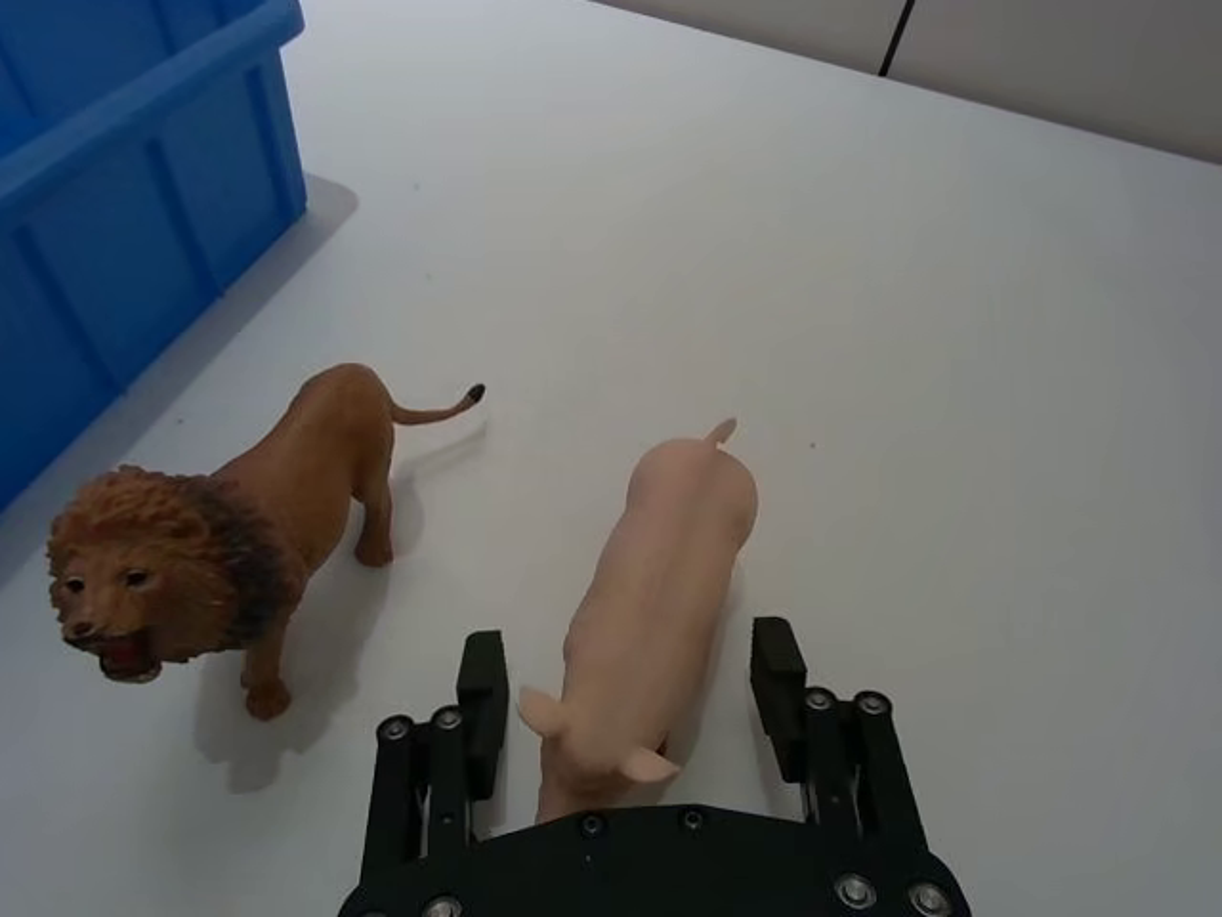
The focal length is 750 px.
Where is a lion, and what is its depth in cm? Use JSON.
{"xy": [212, 545], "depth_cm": 12.3}
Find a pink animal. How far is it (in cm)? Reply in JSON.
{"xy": [659, 575], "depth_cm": 15.2}
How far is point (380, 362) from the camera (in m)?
0.237
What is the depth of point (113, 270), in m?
0.196
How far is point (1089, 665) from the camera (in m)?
0.196
